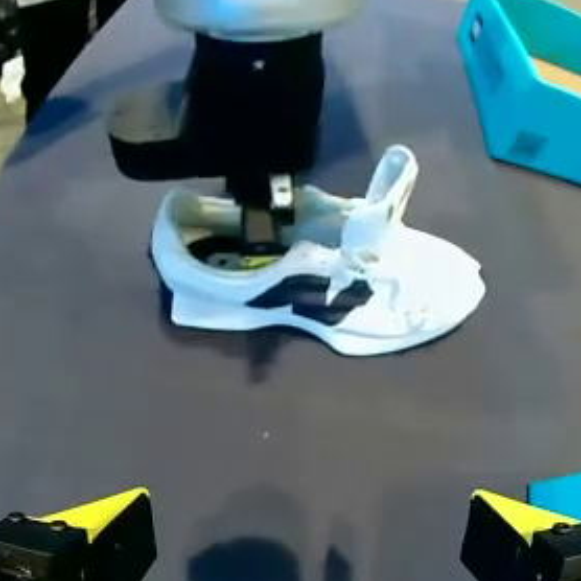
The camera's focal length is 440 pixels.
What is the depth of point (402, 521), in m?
0.341
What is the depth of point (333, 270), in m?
0.325
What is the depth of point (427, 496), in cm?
35.0
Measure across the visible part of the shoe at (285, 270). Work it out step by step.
Real size ≈ 23.6 cm
Endpoints: (172, 293), (439, 240)
Size in pixels = √((439 - 172)² + (293 - 240)²) = 272 px
